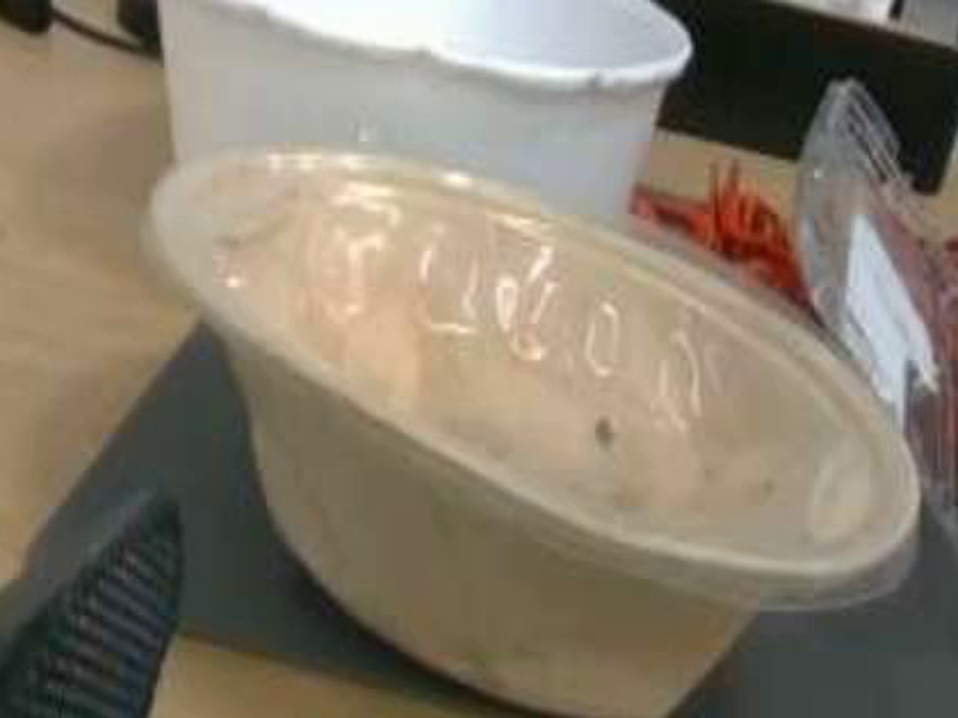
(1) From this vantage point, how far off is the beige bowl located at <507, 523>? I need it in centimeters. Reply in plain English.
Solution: The beige bowl located at <507, 523> sits 21.1 centimeters from the camera.
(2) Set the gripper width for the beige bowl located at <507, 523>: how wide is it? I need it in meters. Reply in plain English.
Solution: The beige bowl located at <507, 523> is approximately 0.141 meters in width.
